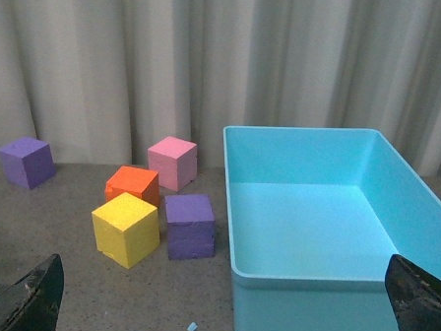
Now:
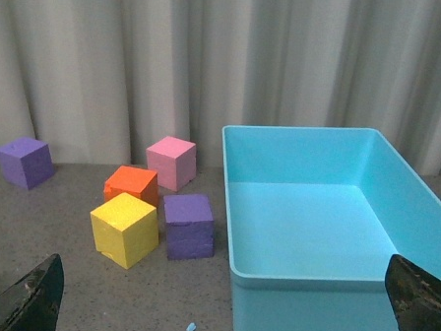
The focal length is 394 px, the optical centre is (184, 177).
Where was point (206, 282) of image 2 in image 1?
[207, 282]
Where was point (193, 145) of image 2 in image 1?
[194, 145]
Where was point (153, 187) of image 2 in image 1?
[154, 187]
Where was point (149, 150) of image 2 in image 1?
[150, 150]
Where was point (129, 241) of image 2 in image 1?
[130, 241]
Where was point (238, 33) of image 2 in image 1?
[239, 33]
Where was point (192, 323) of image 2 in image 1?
[193, 323]
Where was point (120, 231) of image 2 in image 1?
[121, 231]
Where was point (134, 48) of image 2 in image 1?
[135, 49]
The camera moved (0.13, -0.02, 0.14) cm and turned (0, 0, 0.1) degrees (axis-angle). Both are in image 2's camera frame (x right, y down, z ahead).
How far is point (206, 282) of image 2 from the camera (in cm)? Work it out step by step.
Match in image 1: (207, 282)
Lens distortion: small
Corrected for the turn = (207, 282) rotated by (0, 0, -0.1) degrees = (207, 282)
Shift in x = 207 − 206 = 1 px, too small to triangulate
Depth by eye ≈ 46.2 cm
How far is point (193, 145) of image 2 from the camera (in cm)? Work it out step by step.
Match in image 1: (194, 145)
Lens distortion: small
Corrected for the turn = (194, 145) rotated by (0, 0, -0.1) degrees = (194, 145)
Shift in x = 194 − 193 = 1 px, too small to triangulate
Depth by eye ≈ 64.9 cm
